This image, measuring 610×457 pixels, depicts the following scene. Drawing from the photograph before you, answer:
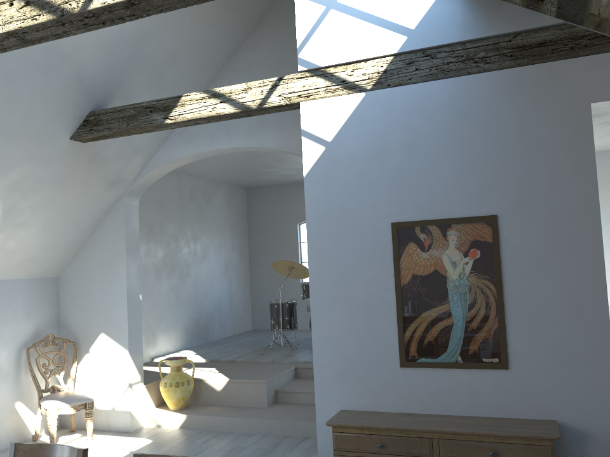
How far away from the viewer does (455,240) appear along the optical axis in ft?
13.0

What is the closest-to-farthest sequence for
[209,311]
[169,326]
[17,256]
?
1. [17,256]
2. [169,326]
3. [209,311]

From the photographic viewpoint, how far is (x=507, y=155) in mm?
3865

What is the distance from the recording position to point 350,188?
4.26 metres

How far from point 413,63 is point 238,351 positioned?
19.1 feet

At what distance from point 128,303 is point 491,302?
4275mm

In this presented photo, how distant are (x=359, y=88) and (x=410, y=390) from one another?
89.0 inches

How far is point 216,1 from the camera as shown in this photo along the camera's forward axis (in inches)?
210

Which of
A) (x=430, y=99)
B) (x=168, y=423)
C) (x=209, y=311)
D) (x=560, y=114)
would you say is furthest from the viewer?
(x=209, y=311)

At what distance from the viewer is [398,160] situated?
4.14 m

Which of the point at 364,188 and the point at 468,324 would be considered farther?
the point at 364,188

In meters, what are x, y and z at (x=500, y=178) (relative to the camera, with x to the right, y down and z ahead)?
(1.34, -0.34, 3.88)

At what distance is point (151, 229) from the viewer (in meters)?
8.69

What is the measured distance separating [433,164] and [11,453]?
3.11m

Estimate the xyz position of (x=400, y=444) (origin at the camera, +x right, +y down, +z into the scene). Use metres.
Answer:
(0.63, 1.42, 3.72)

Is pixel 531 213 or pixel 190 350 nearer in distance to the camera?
pixel 531 213

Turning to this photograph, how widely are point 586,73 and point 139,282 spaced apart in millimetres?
5164

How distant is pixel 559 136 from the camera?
12.3 ft

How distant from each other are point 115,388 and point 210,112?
361 cm

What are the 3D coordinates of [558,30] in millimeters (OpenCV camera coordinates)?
(1706, -1338, 3795)

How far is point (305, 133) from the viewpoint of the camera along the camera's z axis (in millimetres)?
4415

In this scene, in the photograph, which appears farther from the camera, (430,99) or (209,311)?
(209,311)

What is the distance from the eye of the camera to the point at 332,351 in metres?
4.26
